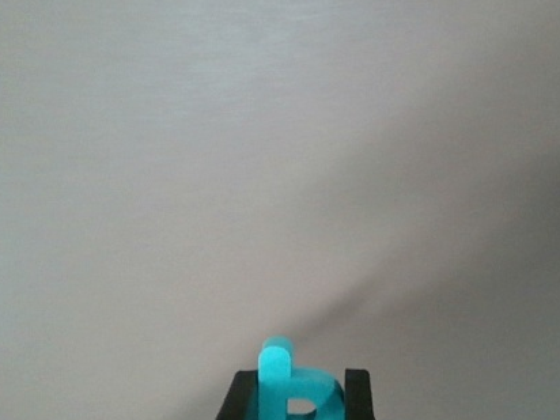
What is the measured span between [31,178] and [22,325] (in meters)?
0.076

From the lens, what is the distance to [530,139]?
0.207 m

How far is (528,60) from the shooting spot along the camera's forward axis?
7.88 inches

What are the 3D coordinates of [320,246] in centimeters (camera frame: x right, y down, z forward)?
(1.8, 1.6, 23.6)

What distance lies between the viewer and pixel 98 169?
0.247 metres

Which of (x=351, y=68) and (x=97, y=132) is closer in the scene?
(x=351, y=68)

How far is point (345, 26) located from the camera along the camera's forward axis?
0.211 m

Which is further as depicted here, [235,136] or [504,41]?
[235,136]

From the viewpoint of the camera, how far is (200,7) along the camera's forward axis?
221 mm

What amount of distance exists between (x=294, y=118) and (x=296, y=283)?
0.244 feet

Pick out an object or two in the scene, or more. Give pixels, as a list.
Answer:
- teal looped letter (296, 407)

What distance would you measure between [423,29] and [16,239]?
0.211m

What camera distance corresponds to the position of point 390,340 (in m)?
0.240

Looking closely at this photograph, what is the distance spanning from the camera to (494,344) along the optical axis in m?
0.231

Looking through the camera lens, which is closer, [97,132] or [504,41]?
[504,41]

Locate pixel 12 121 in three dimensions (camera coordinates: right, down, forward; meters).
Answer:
(-0.120, -0.040, 0.250)

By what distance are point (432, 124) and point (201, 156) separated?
10.1 cm

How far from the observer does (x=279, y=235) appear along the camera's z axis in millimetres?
238
